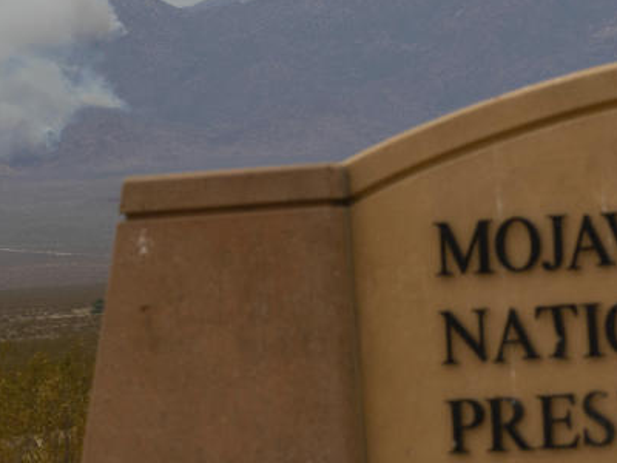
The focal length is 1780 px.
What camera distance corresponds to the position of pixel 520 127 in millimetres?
9130

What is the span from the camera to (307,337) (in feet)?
30.3

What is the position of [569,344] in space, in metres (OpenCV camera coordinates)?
(1.34, 0.58, 9.08)

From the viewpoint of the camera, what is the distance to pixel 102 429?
942 cm

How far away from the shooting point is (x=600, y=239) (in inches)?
355

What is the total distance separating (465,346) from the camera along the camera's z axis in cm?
921

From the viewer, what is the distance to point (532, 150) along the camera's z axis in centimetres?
912

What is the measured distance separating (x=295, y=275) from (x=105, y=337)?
1.08 m

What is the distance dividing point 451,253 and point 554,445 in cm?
111

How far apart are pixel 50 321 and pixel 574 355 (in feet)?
208

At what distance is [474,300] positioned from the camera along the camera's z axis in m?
9.19

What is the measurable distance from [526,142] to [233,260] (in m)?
1.65

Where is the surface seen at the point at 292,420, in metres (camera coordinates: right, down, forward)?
(-0.08, 0.97, 9.22)

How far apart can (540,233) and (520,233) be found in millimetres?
105

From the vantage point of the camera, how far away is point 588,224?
9041 millimetres

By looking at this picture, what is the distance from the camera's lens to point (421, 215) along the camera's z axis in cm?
926

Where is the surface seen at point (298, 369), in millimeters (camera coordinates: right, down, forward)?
(-51, 714, 9229)

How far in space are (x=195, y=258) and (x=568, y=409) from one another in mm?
2097
